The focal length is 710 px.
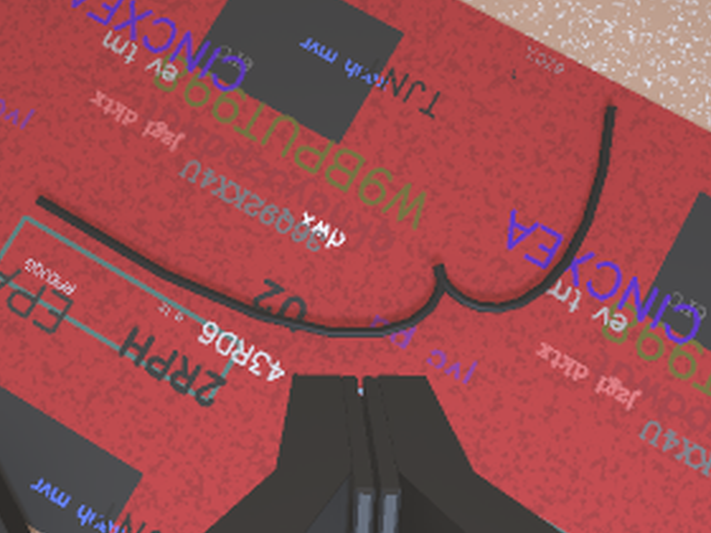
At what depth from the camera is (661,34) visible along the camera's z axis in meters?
0.368

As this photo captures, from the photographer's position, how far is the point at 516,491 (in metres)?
0.330

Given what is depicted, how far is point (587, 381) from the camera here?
34.0cm

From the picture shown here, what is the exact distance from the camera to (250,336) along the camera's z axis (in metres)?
0.330

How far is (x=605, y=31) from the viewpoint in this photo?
0.366 metres

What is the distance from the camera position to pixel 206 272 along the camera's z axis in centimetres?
33.3
